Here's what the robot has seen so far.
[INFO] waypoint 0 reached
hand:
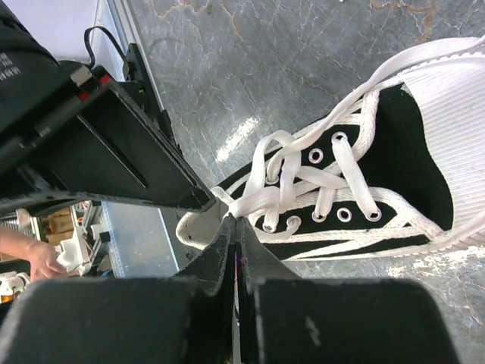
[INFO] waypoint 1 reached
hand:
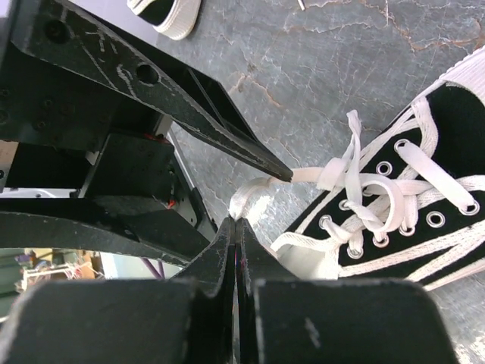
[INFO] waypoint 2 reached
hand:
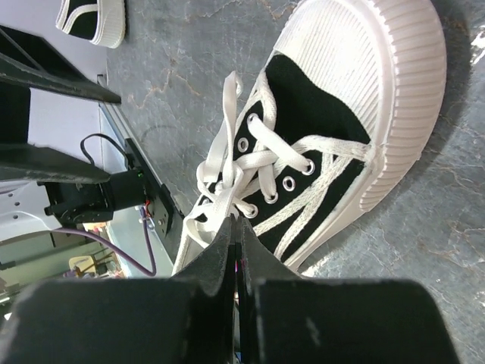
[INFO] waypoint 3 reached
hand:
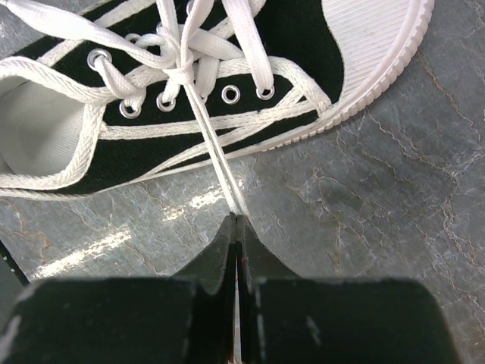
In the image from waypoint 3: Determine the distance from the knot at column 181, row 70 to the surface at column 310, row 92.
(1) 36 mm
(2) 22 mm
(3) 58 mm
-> (3) 58 mm
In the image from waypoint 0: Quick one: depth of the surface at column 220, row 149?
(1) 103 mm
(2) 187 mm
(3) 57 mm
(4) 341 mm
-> (4) 341 mm
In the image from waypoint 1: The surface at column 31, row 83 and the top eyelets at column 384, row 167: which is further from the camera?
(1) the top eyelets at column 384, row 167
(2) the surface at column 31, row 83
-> (1) the top eyelets at column 384, row 167
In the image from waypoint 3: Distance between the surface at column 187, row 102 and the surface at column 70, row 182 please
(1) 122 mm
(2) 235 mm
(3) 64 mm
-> (3) 64 mm
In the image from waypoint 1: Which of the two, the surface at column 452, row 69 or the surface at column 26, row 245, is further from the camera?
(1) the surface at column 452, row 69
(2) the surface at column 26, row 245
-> (1) the surface at column 452, row 69
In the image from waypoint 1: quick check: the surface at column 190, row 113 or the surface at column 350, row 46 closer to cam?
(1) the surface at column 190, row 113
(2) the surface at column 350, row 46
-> (1) the surface at column 190, row 113
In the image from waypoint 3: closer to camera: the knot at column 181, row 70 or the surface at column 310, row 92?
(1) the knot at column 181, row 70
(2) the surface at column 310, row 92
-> (1) the knot at column 181, row 70
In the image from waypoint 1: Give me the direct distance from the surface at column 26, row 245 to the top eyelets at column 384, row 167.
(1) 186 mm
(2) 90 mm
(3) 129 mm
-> (1) 186 mm
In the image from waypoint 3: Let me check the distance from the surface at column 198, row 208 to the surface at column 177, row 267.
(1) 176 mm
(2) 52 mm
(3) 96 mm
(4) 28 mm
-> (2) 52 mm
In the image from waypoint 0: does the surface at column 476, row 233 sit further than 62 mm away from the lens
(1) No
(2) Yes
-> (2) Yes
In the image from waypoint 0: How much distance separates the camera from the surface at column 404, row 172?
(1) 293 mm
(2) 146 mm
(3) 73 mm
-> (2) 146 mm
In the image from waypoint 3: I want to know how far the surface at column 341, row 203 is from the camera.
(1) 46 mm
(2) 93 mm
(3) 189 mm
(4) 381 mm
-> (3) 189 mm
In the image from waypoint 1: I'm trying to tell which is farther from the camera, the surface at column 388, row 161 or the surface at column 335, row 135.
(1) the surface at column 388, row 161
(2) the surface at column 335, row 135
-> (2) the surface at column 335, row 135
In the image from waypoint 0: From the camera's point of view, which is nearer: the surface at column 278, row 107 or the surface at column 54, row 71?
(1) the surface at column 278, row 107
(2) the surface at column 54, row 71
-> (2) the surface at column 54, row 71
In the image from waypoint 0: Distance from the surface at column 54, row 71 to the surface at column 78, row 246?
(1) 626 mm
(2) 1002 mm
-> (2) 1002 mm
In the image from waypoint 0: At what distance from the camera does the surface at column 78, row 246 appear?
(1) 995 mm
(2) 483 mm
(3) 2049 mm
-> (1) 995 mm
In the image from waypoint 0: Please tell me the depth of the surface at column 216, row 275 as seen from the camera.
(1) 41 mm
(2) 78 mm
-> (2) 78 mm
